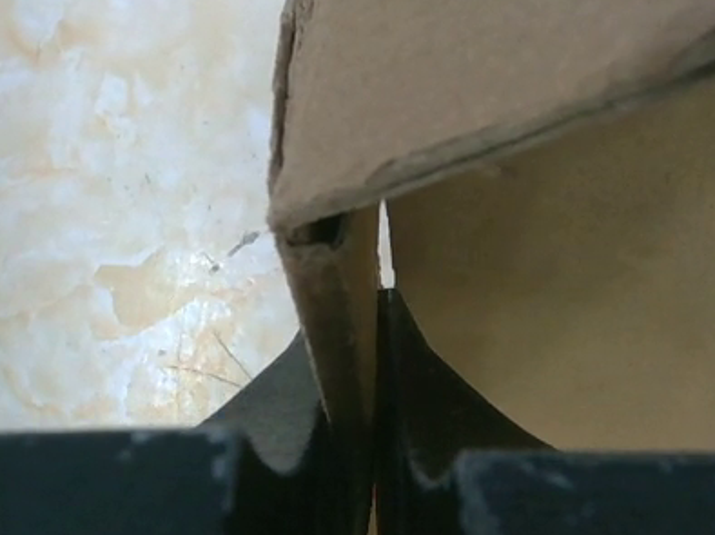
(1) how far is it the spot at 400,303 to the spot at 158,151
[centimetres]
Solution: ~17.2 centimetres
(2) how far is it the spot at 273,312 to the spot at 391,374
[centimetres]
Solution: ~17.1 centimetres
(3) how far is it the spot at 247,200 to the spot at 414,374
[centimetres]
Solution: ~18.1 centimetres
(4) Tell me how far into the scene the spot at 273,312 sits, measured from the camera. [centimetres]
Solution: ~26.7 centimetres
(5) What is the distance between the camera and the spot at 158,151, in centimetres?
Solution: ~27.7 centimetres
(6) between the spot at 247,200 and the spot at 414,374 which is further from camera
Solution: the spot at 247,200
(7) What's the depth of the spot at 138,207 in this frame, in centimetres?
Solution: ~27.9 centimetres
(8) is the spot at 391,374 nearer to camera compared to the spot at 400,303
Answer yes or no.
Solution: yes
